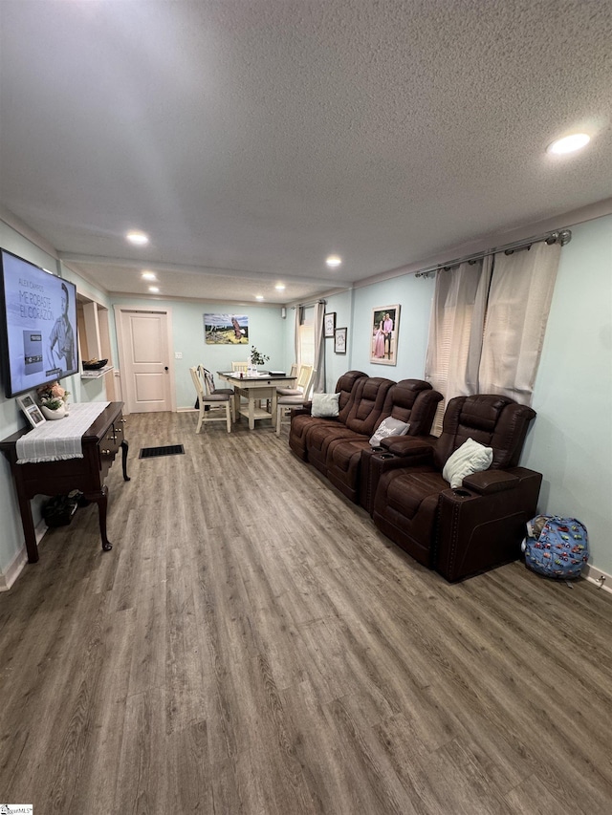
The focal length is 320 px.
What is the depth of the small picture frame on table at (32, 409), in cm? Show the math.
Edge pixels: (22, 395), (39, 426)
Real size: about 25.1 cm
Size in pixels = sqrt((39 - 22)^2 + (426 - 395)^2) = 35 px
Distance from the camera = focal length * real size / size in pixels = 320 * 25.1 / 35 = 229.5 cm
